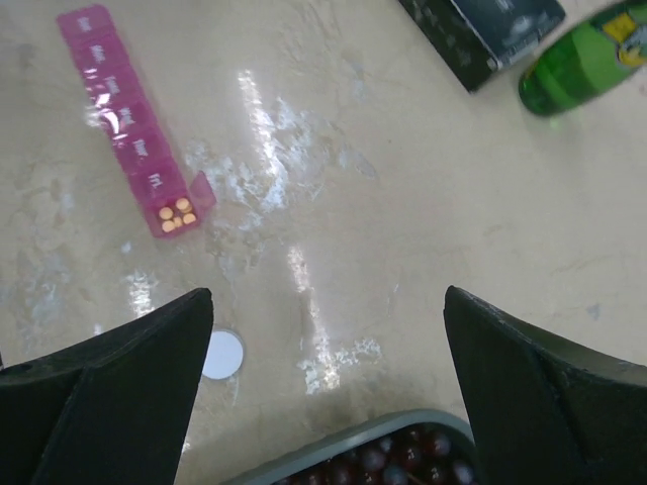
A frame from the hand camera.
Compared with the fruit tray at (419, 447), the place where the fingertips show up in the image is higher.
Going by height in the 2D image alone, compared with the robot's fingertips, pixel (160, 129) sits higher.
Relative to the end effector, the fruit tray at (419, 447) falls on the right.
